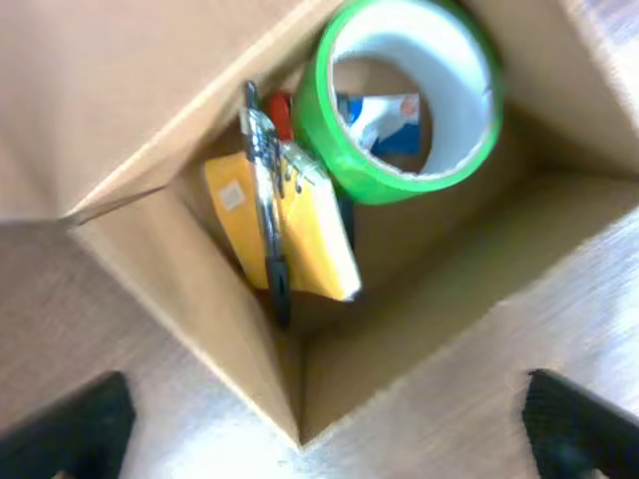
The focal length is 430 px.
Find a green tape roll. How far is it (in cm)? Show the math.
Pixel: (417, 33)
Edges: (294, 102), (501, 102)
Size in the image = 501 - 294 = 207 px
Real size ≈ 9.5 cm
Depth = focal length × real size / size in the image = 430 × 9.5 / 207 = 19.7 cm
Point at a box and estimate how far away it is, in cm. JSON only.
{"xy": [73, 100], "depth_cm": 15.9}
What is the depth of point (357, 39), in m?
0.203
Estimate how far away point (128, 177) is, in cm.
16.9
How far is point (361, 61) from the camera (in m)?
0.237
